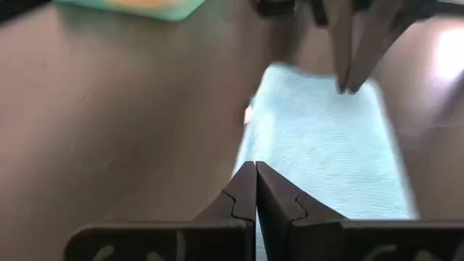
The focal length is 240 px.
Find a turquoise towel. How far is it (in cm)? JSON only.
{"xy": [317, 133], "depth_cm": 18.4}
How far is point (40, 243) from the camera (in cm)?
13.2
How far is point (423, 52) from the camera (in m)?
0.288
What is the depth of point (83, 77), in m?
0.240
